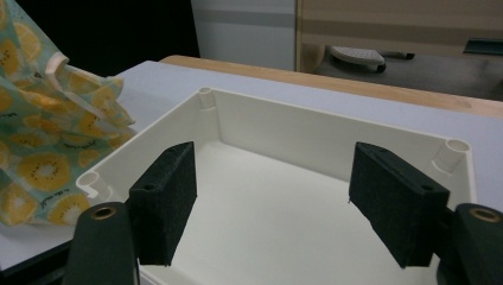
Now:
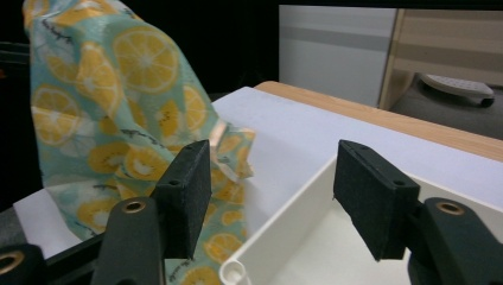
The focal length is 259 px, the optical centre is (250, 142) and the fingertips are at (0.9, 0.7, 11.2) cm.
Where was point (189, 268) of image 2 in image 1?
[62, 196]
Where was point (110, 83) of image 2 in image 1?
out of view
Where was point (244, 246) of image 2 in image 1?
[105, 159]
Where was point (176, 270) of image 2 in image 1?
[47, 198]
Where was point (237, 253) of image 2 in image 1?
[96, 165]
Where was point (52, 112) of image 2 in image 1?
out of view
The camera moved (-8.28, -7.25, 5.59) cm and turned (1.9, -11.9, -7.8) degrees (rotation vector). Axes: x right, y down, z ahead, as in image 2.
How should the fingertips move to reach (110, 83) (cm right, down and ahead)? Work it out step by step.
In image 1: out of view, so can't triangulate
Estimated depth ≈ 18.4 cm
Right of the camera ≈ -10.1 cm
Down from the camera ≈ -4.2 cm
From the fingertips = (right, down, depth) − fingertips = (-10.1, -4.2, 18.4) − (0.9, 0.7, 11.2) = (-11.0, -4.9, 7.2) cm
Would the fingertips close on that exact spot? no
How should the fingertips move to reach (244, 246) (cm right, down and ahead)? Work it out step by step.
In image 1: (105, 159)
Lens distortion: small
Without the rotation = (105, 159) rotated by (-1.9, 11.9, 7.8) degrees = (167, 151)
Shift in y = 151 − 246 = -95 px
Pixels from centre = 151 − 142 = 9 px
Depth = (focal length × move down − pixels from centre × move ahead) / shift = (259 × (-7.25) − 9 × 5.59) / (-95) = (-1877.75 − 50.31) / (-95) = -1928.06 / (-95) = 20.3 cm
Right of the camera = (x − centre x) × depth / focal length = (244 − 250) × 20.3 / 259 = -0.5 cm
Down from the camera = (y − centre y) × depth / focal length = (246 − 142) × 20.3 / 259 = 8.2 cm
From the fingertips = (right, down, depth) − fingertips = (-0.5, 8.2, 20.3) − (0.9, 0.7, 11.2) = (-1.4, 7.5, 9.1) cm
Would the fingertips close on that exact spot? no
